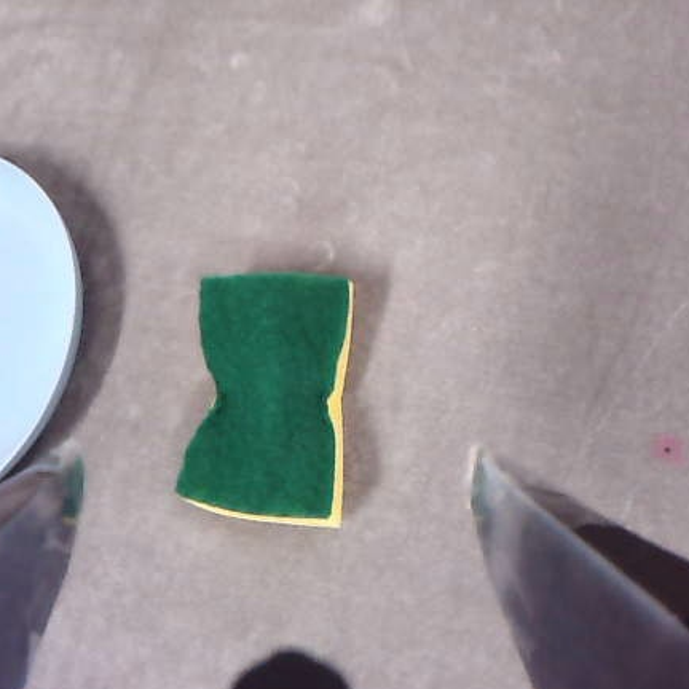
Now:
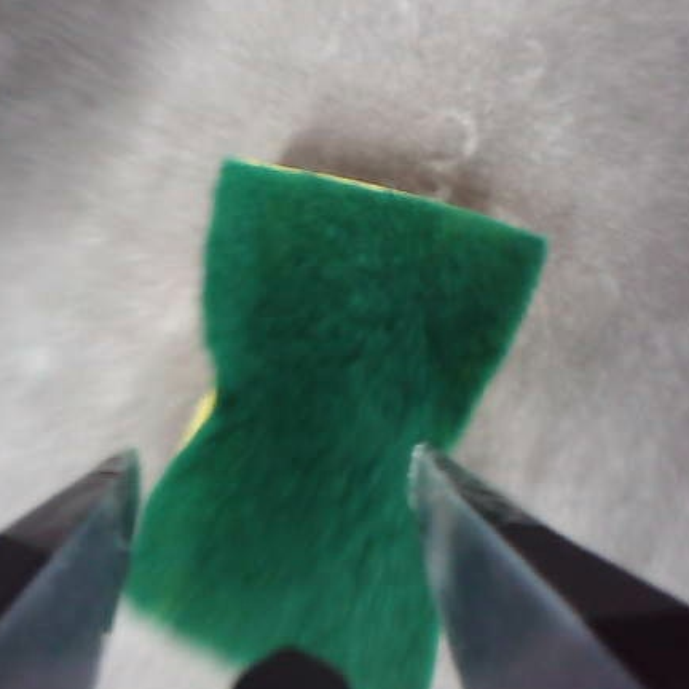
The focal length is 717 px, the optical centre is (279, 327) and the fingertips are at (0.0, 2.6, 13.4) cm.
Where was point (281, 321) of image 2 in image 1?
[235, 342]
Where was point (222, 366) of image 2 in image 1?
[215, 375]
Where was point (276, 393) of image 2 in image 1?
[238, 377]
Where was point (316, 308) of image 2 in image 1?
[248, 330]
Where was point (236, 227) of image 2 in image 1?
[210, 306]
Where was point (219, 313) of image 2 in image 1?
[209, 348]
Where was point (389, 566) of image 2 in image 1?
[302, 442]
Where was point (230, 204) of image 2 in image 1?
[206, 297]
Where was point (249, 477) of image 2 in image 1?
[230, 421]
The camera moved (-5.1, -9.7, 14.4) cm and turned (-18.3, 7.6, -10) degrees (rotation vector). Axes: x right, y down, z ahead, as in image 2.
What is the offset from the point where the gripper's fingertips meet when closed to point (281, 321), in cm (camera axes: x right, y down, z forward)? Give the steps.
Match in image 1: (235, 342)
Lens distortion: small
Without the rotation = (235, 342) rotated by (18.3, -7.6, 10) degrees = (152, 88)
Shift in y = 88 - 321 = -233 px
Pixels from centre = 88 - 327 = -239 px
Depth = (focal length × move down - pixels from centre × move ahead) / shift = (717 × (-9.7) - (-239) × 14.4) / (-233) = (-6954.9 - (-3441.6)) / (-233) = -3513.3 / (-233) = 15.1 cm
Right of the camera = (x - centre x) × depth / focal length = (281 - 279) × 15.1 / 717 = 0.0 cm
Down from the camera = (y - centre y) × depth / focal length = (321 - 327) × 15.1 / 717 = -0.1 cm
Offset = (right, down, depth) - fingertips = (0.0, -0.1, 15.1) - (0.0, 2.6, 13.4) = (0.0, -2.7, 1.7) cm
Between the fingers? no
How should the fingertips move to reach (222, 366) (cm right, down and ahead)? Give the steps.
Match in image 1: (215, 375)
Lens distortion: small
Without the rotation = (215, 375) rotated by (18.3, -7.6, 10) degrees = (126, 120)
Shift in y = 120 - 366 = -246 px
Pixels from centre = 120 - 327 = -207 px
Depth = (focal length × move down - pixels from centre × move ahead) / shift = (717 × (-9.7) - (-207) × 14.4) / (-246) = (-6954.9 - (-2980.8)) / (-246) = -3974.1 / (-246) = 16.2 cm
Right of the camera = (x - centre x) × depth / focal length = (222 - 279) × 16.2 / 717 = -1.3 cm
Down from the camera = (y - centre y) × depth / focal length = (366 - 327) × 16.2 / 717 = 0.9 cm
Offset = (right, down, depth) - fingertips = (-1.3, 0.9, 16.2) - (0.0, 2.6, 13.4) = (-1.3, -1.7, 2.8) cm
Between the fingers? no
